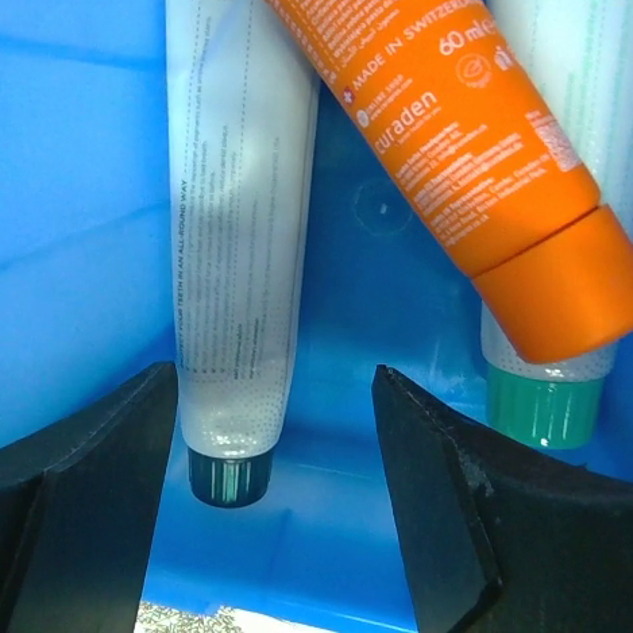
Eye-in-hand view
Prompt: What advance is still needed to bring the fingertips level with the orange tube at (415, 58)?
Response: 0.7 in

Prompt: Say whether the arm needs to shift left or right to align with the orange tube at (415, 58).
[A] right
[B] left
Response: A

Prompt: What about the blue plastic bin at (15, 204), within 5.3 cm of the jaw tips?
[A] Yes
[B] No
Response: B

